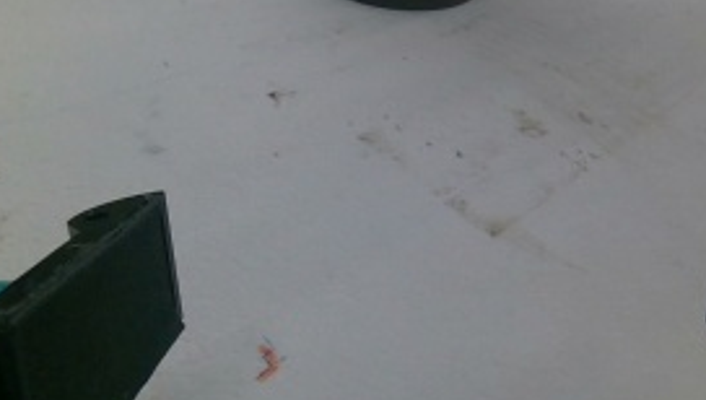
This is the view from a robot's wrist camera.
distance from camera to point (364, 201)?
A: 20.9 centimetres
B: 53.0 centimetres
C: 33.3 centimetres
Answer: A
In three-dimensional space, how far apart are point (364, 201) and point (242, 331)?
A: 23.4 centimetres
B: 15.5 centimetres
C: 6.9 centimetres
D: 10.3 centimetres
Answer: C
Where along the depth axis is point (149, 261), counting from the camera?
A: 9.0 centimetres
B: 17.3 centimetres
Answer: A
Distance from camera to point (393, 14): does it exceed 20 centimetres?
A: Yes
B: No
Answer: A
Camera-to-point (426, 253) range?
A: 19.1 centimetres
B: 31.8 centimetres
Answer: A
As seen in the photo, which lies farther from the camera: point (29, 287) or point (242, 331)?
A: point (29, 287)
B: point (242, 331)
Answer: B
